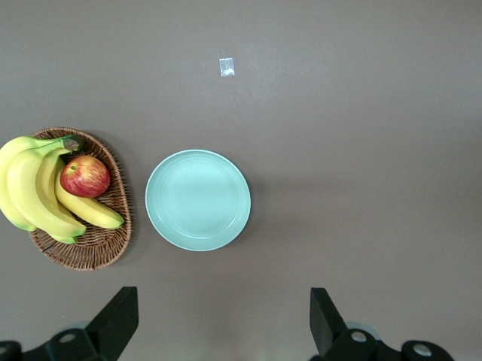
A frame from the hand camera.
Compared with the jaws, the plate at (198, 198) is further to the left in the image.
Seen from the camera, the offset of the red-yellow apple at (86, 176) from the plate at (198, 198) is 18.1 cm to the left, 4.2 cm up and 7.1 cm back.
